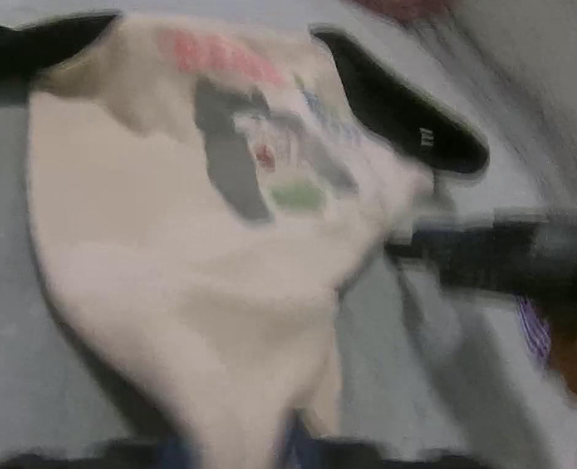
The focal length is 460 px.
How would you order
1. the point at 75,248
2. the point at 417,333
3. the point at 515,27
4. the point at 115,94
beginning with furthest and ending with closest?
the point at 515,27 → the point at 417,333 → the point at 115,94 → the point at 75,248

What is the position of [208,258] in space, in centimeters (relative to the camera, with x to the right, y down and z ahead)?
(-3.8, 1.1, 21.4)

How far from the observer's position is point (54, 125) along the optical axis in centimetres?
21.6

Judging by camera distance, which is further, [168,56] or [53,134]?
[168,56]

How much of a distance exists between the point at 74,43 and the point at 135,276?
0.15 metres

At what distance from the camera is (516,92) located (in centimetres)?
91.7

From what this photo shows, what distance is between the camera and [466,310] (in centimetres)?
38.8

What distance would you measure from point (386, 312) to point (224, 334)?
149 millimetres

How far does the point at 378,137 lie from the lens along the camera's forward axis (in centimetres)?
45.9

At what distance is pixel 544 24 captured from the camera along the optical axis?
89.3 centimetres

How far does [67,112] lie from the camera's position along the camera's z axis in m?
0.23

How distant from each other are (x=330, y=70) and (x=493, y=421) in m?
0.36

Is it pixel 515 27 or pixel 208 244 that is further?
pixel 515 27

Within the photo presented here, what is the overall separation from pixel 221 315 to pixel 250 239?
0.07m

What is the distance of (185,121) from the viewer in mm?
282

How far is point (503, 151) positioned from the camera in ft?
2.95

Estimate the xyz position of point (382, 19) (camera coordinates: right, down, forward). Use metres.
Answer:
(0.248, -0.557, 1.068)

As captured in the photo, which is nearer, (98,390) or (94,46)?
(98,390)

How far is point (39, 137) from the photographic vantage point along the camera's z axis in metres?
0.20

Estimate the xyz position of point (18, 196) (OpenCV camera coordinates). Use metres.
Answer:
(-0.121, -0.022, 0.182)

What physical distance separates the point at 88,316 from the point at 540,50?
3.596 ft

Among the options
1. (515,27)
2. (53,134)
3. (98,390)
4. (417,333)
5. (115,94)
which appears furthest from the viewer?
(515,27)

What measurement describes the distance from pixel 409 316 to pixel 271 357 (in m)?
0.16
